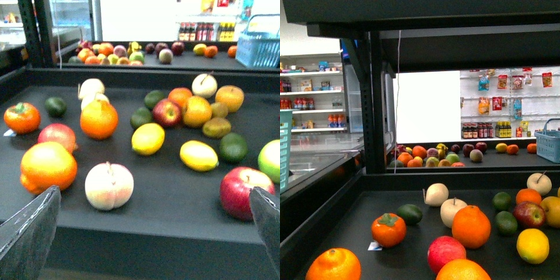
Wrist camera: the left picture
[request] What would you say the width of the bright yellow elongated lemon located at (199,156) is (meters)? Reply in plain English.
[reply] Edge to edge, the bright yellow elongated lemon located at (199,156) spans 0.085 m.
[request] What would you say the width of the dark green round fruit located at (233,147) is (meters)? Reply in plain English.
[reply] Edge to edge, the dark green round fruit located at (233,147) spans 0.057 m.
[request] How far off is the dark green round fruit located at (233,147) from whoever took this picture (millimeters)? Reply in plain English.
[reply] In camera coordinates, the dark green round fruit located at (233,147) has a depth of 504 mm.
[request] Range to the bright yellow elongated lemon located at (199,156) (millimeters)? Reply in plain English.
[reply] The camera sees the bright yellow elongated lemon located at (199,156) at a depth of 480 mm.
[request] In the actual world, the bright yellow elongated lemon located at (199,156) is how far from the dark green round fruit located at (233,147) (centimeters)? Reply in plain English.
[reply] The 3D distance between the bright yellow elongated lemon located at (199,156) and the dark green round fruit located at (233,147) comes to 8.7 cm.
